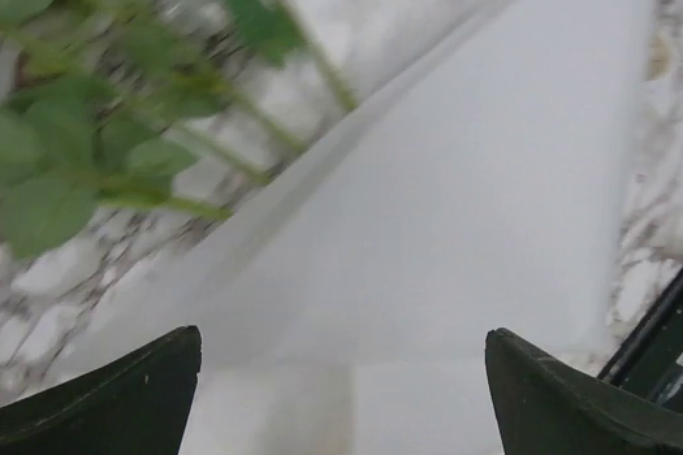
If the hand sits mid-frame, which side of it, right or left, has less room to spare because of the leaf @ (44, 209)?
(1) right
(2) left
2
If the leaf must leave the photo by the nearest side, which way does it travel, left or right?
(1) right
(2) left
2
